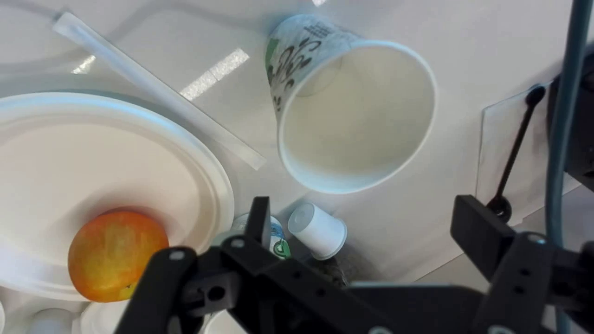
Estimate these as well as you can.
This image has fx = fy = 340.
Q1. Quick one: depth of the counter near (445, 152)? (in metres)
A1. 0.372 metres

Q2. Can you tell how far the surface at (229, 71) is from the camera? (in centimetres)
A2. 25.5 centimetres

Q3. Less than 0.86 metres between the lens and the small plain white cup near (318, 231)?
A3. yep

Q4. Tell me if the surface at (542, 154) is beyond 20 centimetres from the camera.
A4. yep

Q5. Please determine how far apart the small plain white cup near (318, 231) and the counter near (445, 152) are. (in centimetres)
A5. 16.4 centimetres

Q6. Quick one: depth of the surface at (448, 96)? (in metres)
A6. 0.325 metres

